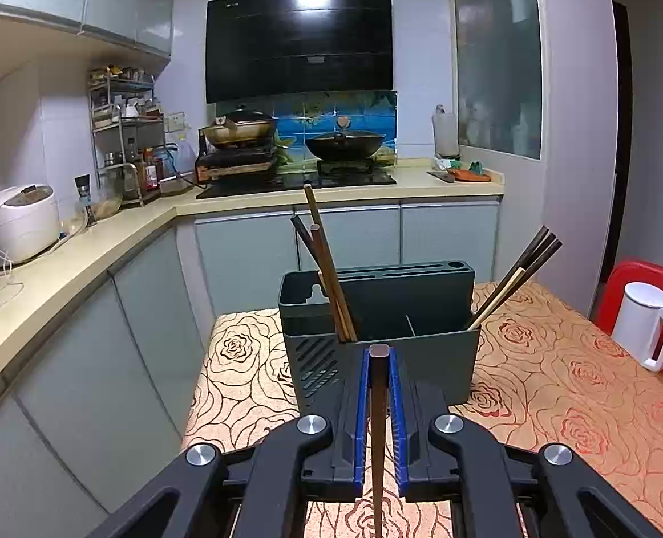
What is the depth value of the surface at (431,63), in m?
1.453 meters
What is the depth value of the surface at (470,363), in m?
0.365 meters
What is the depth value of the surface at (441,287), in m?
0.371 meters
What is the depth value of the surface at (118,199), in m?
1.173 meters
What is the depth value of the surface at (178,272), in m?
1.205 meters
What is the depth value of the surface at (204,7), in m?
1.298 meters
